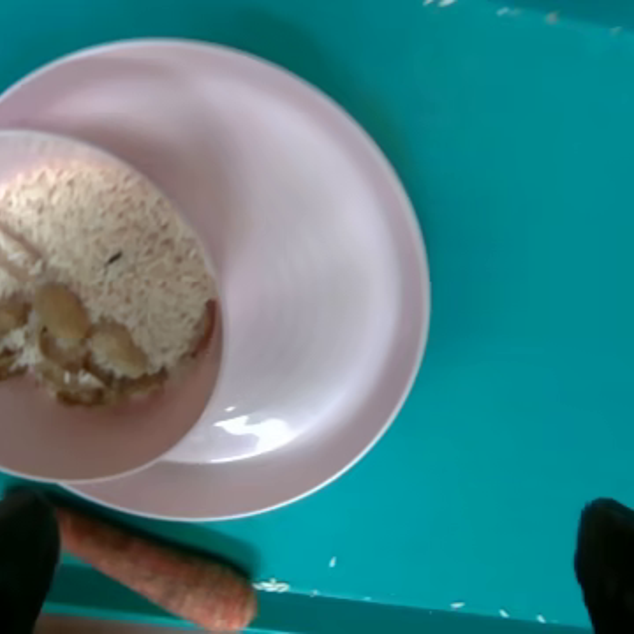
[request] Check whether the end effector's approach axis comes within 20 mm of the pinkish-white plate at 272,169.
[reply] No.
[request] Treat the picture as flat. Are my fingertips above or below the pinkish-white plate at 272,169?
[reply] Below.
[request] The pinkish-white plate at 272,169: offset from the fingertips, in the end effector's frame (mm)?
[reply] 17 mm to the left, 28 mm up, 145 mm forward.
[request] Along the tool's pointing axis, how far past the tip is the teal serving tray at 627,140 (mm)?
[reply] 155 mm.
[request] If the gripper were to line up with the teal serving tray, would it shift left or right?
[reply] Right.
